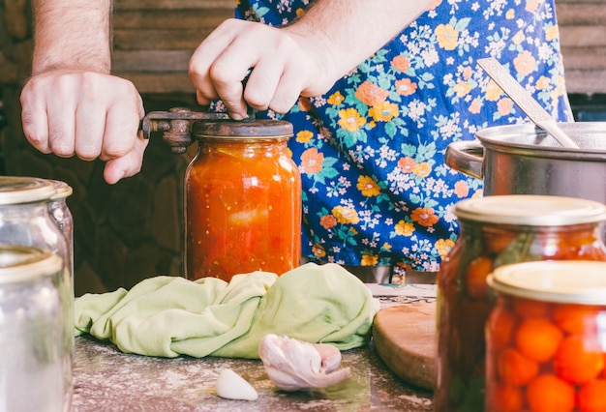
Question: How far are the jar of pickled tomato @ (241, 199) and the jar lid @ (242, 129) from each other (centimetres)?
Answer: About 6.7 cm.

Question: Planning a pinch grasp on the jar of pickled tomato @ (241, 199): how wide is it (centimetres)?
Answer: It's about 10.2 cm across.

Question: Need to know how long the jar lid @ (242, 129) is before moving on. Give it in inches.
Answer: Estimated 3.4 in.

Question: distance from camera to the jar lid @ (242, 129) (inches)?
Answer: 44.0 in, roughly.

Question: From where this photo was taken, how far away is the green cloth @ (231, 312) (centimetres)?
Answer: Roughly 103.3 cm from the viewpoint.

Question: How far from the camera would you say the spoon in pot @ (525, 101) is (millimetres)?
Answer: 1093 mm or so.

